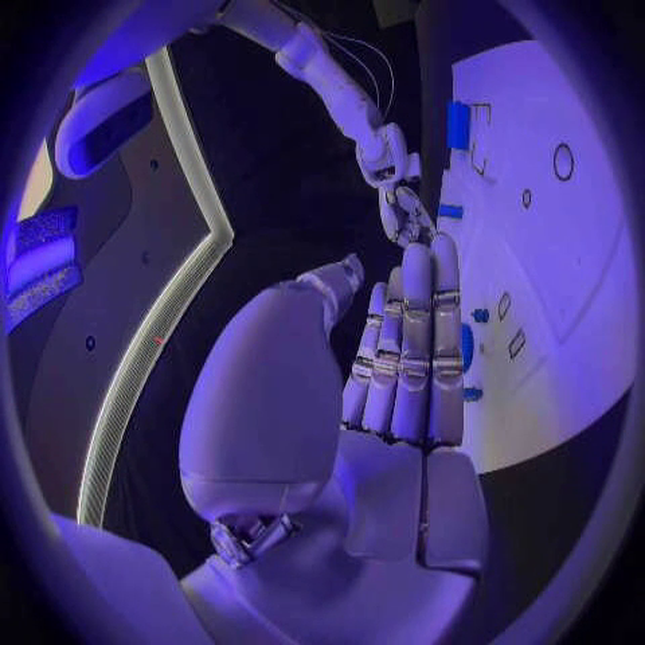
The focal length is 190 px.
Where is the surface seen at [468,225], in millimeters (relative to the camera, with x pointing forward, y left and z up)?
(193, -199, 111)

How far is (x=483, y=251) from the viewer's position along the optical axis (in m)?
0.163

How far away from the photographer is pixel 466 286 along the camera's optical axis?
213 mm

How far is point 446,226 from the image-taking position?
0.263 meters

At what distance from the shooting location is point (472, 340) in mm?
196

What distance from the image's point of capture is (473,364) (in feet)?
0.618

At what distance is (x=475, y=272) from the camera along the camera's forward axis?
0.615ft

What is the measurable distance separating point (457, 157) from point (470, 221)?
113mm

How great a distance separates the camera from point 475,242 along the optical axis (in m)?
0.181

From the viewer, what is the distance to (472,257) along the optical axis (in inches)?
7.51

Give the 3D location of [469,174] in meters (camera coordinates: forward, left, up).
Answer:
(0.176, -0.205, 0.171)

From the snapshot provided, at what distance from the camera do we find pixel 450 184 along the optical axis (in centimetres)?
23.7

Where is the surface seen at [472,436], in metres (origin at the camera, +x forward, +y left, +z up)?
(0.170, -0.187, -0.114)
